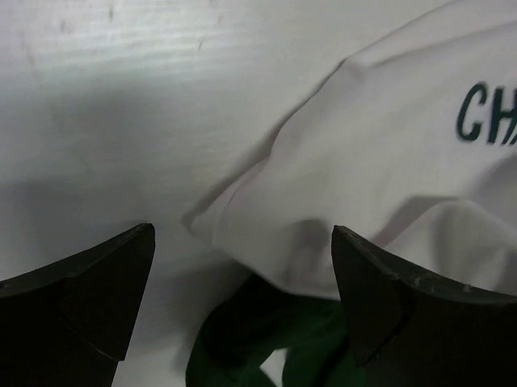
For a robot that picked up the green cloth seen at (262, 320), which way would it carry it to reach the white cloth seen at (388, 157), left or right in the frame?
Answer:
right
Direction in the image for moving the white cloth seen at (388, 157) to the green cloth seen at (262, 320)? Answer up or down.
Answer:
down
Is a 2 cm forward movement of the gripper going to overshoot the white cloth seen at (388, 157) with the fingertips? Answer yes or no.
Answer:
no
